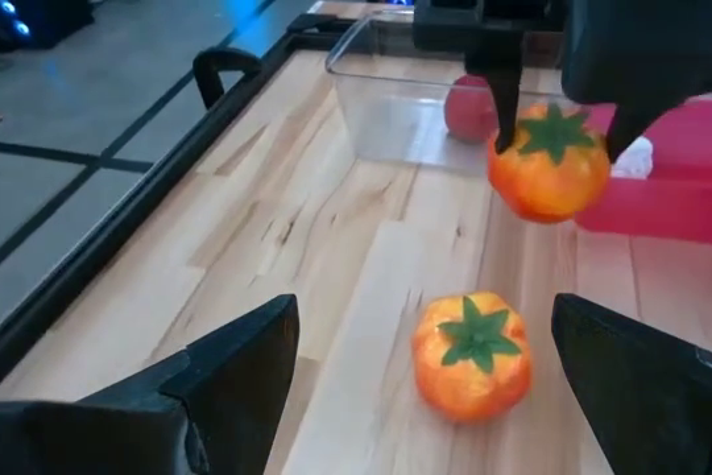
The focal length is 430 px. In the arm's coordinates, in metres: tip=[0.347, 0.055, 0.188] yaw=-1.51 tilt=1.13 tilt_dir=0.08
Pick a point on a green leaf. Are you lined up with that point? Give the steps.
Green leaf: at (483, 356)
Spot straight below the gripper: below the picture
Gap right in the picture ≈ 0.040 m
Gap up in the picture ≈ 0.061 m
Picture right, in the arm's axes = (cos(yaw), sin(yaw)) = (cos(-1.51), sin(-1.51)) = (0.061, -0.998)
Picture up, in the arm's axes = (-sin(yaw), cos(yaw)) = (0.998, 0.061)
Move = gap right × picture right + gap up × picture up = 0.040 × (0.061, -0.998) + 0.061 × (0.998, 0.061) = (0.063, -0.036) m
Goal = tip + move = (0.347, 0.055) + (0.063, -0.036) = (0.410, 0.019) m
Length of the move = √(0.063² + (-0.036)²) = 0.073 m
Lined up (within 0.02 m)? 0.073 ≥ 0.02, so no
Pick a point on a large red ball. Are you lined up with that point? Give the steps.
Large red ball: at (468, 106)
Spot straight below the gripper: below the picture
Gap right in the picture ≈ 0.057 m
Gap up in the picture ≈ 0.285 m
Picture right, in the arm's axes = (cos(yaw), sin(yaw)) = (cos(-1.51), sin(-1.51)) = (0.061, -0.998)
Picture up, in the arm's axes = (-sin(yaw), cos(yaw)) = (0.998, 0.061)
Move = gap right × picture right + gap up × picture up = 0.057 × (0.061, -0.998) + 0.285 × (0.998, 0.061) = (0.288, -0.040) m
Goal = tip + move = (0.347, 0.055) + (0.288, -0.040) = (0.635, 0.015) m
Length of the move = √(0.288² + (-0.040)²) = 0.291 m
Lined up (within 0.02 m)? 0.291 ≥ 0.02, so no
